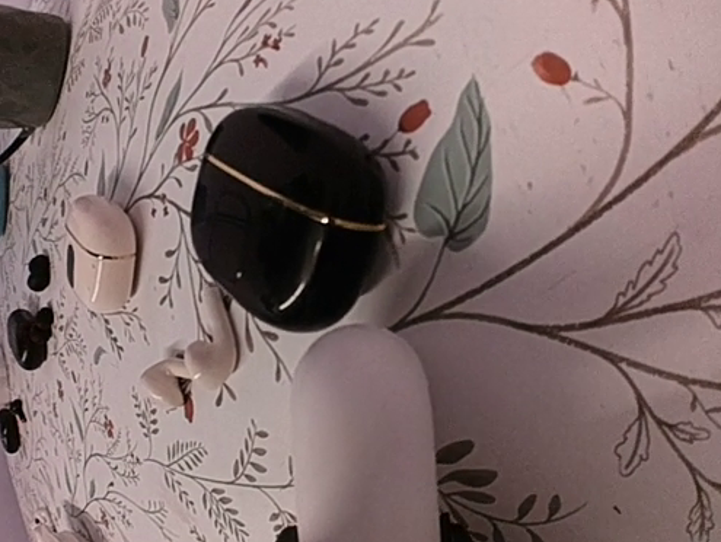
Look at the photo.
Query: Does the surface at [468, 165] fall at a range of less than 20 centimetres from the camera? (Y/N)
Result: Y
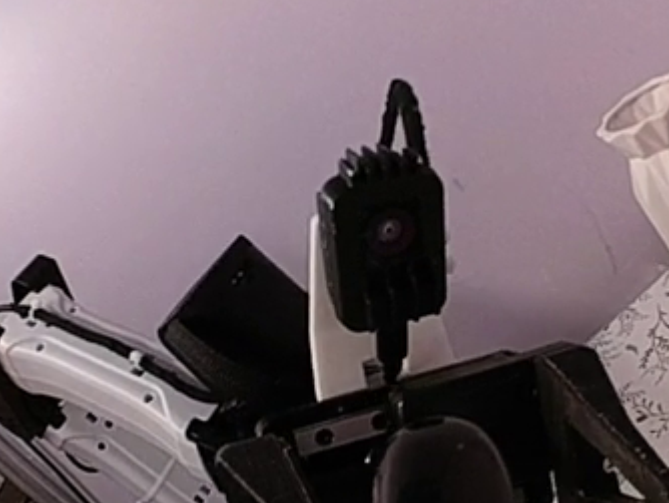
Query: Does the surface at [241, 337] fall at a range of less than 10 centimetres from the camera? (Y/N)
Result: N
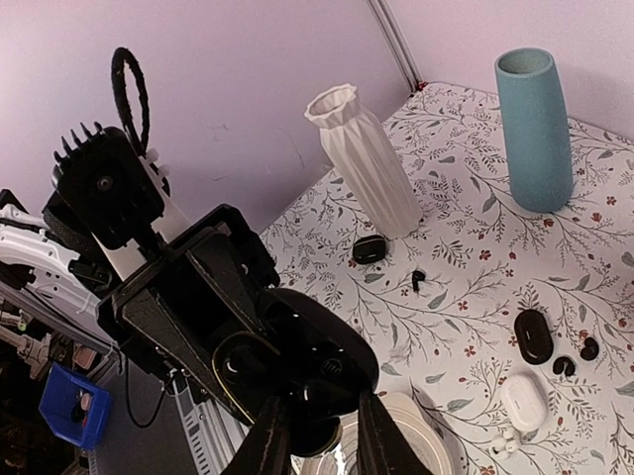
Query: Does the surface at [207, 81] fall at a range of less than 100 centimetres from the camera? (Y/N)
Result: Y
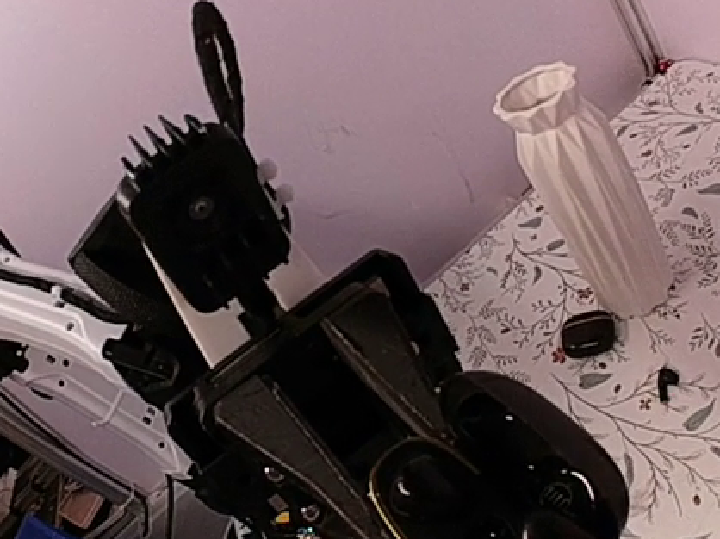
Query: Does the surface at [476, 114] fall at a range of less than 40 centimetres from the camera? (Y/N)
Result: N
